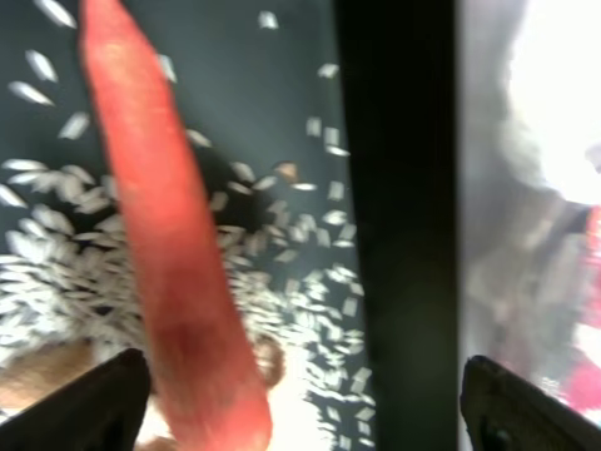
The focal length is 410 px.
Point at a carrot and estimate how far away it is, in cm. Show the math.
Pixel: (207, 376)
Endpoints: (128, 238), (209, 214)
Span in the image = √((209 - 128)² + (238 - 214)²) = 84 px
Actual span ≈ 2.2 cm
Distance from the camera = focal length × actual span / span in the image = 410 × 2.2 / 84 = 10.7 cm
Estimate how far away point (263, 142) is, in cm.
12.5
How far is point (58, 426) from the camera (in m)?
0.06
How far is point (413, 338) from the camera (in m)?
0.15
